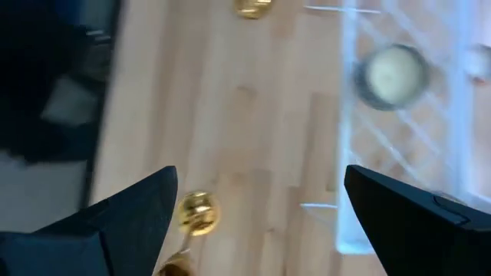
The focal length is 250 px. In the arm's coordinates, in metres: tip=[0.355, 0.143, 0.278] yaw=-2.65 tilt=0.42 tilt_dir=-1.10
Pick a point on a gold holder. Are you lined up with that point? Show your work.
Gold holder: at (198, 208)
Where the gripper would land: (250, 160)
Offset right in the image ≈ -0.080 m
Offset up in the image ≈ -0.073 m
Image right, in the arm's axes = (cos(yaw), sin(yaw)) = (cos(-2.65), sin(-2.65)) = (-0.882, -0.472)
Image up, in the arm's axes = (-sin(yaw), cos(yaw)) = (0.472, -0.882)
Move = offset right * image right + offset up * image up = -0.080 * (-0.882, -0.472) + (-0.073) * (0.472, -0.882) = (0.036, 0.102) m
Target = tip + move = (0.355, 0.143) + (0.036, 0.102) = (0.391, 0.245) m
Length of the move = sqrt(0.036^2 + 0.102^2) = 0.108 m
Lined up (within 0.02 m)? 0.108 >= 0.02, so no
